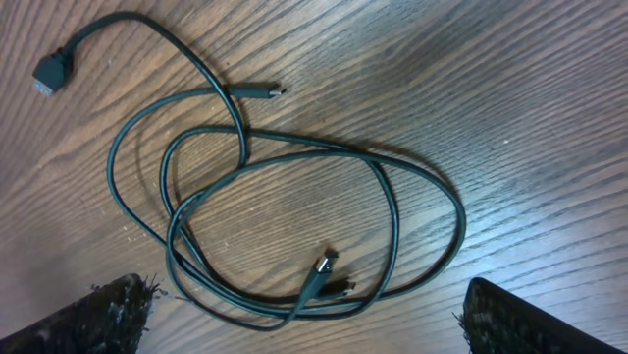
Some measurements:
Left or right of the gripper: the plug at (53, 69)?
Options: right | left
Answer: left
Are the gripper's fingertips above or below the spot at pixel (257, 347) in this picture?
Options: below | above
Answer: above
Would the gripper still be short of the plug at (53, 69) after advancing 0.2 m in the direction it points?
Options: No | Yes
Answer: No
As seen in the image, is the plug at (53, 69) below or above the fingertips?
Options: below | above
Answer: above
